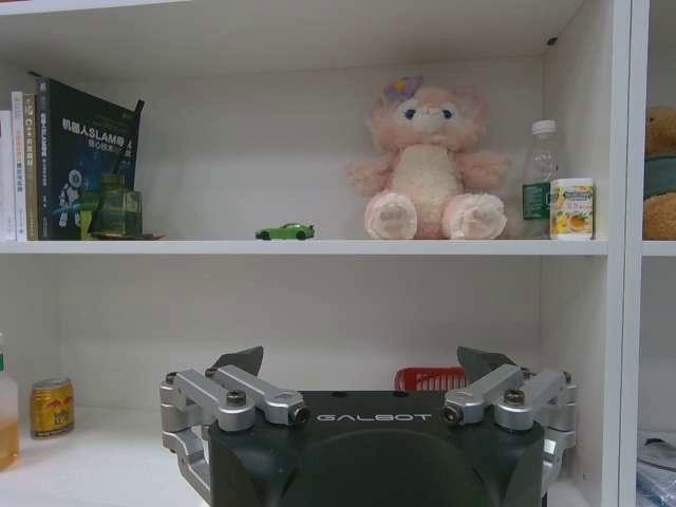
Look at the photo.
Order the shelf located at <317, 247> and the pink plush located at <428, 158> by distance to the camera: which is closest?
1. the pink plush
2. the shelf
2
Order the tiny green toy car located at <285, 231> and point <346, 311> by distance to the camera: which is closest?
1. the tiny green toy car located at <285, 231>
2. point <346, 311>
1
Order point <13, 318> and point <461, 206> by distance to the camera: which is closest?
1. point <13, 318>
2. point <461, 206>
2
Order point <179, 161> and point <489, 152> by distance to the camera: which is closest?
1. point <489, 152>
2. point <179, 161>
1
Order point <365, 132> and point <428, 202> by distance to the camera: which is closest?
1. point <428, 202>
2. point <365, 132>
1
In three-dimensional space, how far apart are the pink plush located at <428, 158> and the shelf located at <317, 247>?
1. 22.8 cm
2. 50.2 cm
1
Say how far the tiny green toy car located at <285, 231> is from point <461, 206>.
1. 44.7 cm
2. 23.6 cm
2
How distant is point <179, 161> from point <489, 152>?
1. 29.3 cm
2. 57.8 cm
2
